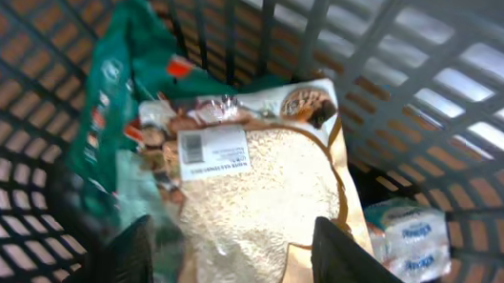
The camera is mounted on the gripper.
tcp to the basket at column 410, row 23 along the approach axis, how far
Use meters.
0.09
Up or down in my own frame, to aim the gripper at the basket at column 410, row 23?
up
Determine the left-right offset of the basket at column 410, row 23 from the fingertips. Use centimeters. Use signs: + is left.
-9
